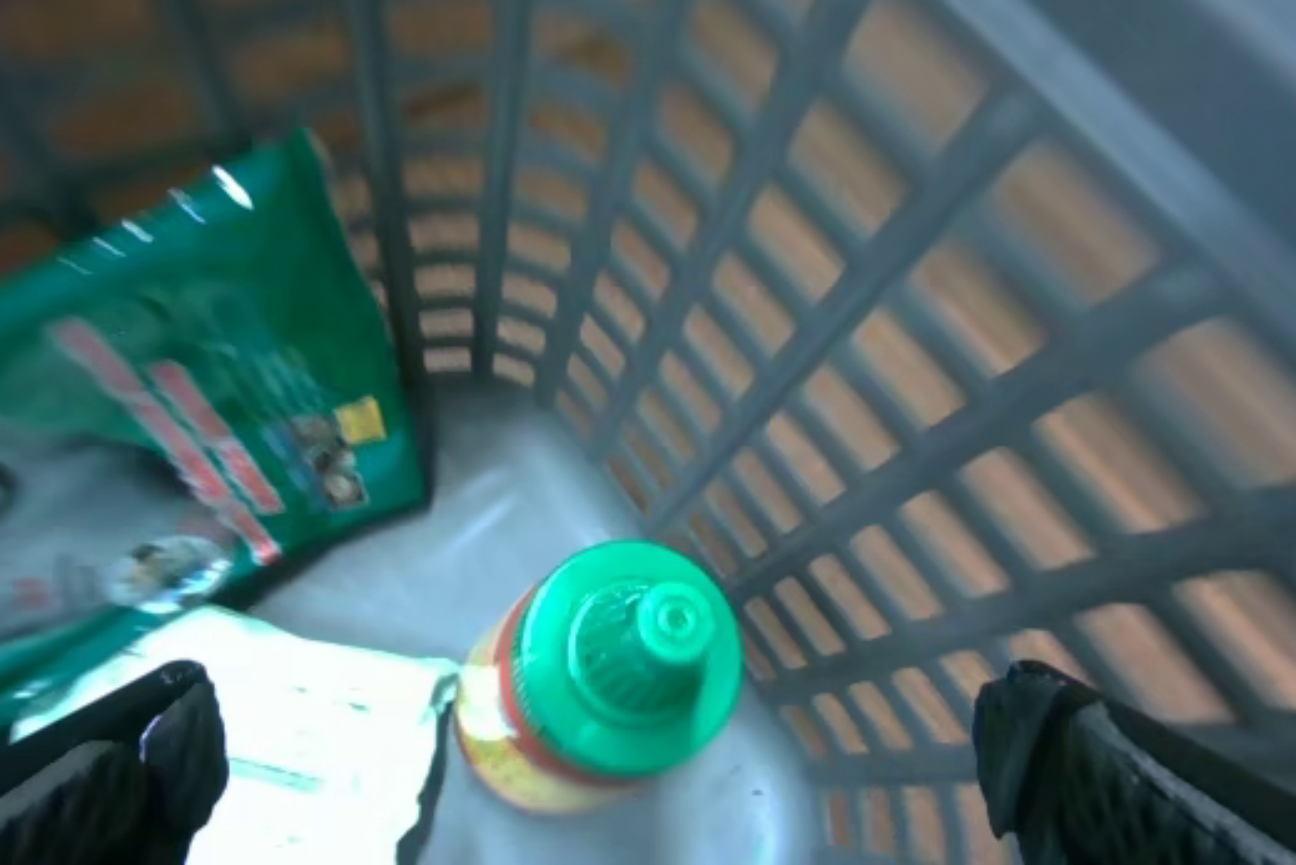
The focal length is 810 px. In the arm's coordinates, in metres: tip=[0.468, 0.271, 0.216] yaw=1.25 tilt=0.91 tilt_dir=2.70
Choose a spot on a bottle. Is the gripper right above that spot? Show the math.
Bottle: at (601, 676)
Going straight down, the gripper lands at: (564, 730)
Error right in the image ~ 0.005 m
Error up in the image ~ 0.008 m
Image right, in the arm's axes = (cos(yaw), sin(yaw)) = (cos(1.25), sin(1.25)) = (0.315, 0.949)
Image up, in the arm's axes = (-sin(yaw), cos(yaw)) = (-0.949, 0.315)
Move = error right * image right + error up * image up = 0.005 * (0.315, 0.949) + 0.008 * (-0.949, 0.315) = (-0.006, 0.007) m
Goal = tip + move = (0.468, 0.271) + (-0.006, 0.007) = (0.462, 0.278) m
Length of the move = sqrt((-0.006)**2 + 0.007**2) = 0.009 m
Lined up (within 0.02 m)? 0.009 < 0.02, so yes
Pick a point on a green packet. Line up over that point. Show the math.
Green packet: at (125, 430)
Going straight down, the gripper lands at: (564, 730)
Error right in the image ~ -0.105 m
Error up in the image ~ 0.072 m
Image right, in the arm's axes = (cos(yaw), sin(yaw)) = (cos(1.25), sin(1.25)) = (0.315, 0.949)
Image up, in the arm's axes = (-sin(yaw), cos(yaw)) = (-0.949, 0.315)
Move = error right * image right + error up * image up = -0.105 * (0.315, 0.949) + 0.072 * (-0.949, 0.315) = (-0.101, -0.077) m
Goal = tip + move = (0.468, 0.271) + (-0.101, -0.077) = (0.367, 0.194) m
Length of the move = sqrt((-0.101)**2 + (-0.077)**2) = 0.127 m
Lined up to begin with (within 0.02 m)? 0.127 >= 0.02, so no
